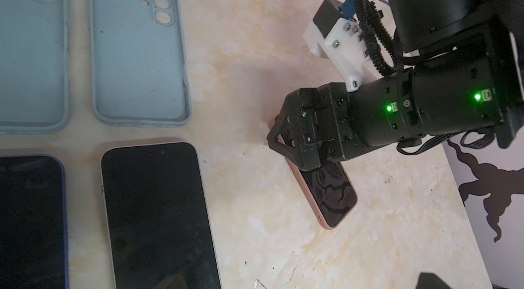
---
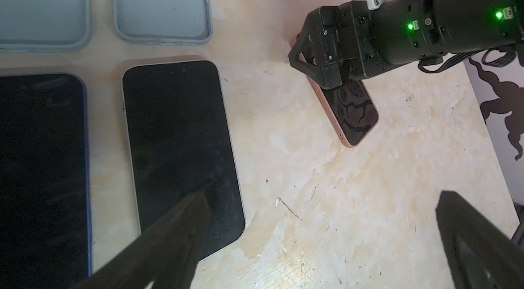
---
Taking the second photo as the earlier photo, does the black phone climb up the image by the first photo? No
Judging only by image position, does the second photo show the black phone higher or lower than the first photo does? Higher
